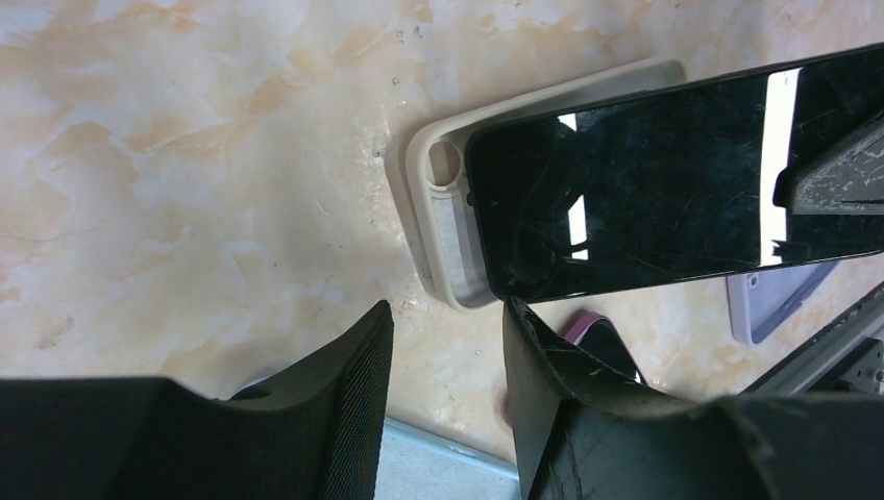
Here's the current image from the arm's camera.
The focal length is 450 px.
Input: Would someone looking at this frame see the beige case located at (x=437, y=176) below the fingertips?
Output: no
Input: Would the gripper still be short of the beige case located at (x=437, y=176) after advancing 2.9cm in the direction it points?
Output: yes
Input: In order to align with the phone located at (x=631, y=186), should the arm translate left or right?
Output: right
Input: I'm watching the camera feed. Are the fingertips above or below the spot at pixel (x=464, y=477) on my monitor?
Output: above
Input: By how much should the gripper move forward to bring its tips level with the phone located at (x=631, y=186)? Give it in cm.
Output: 3.5cm
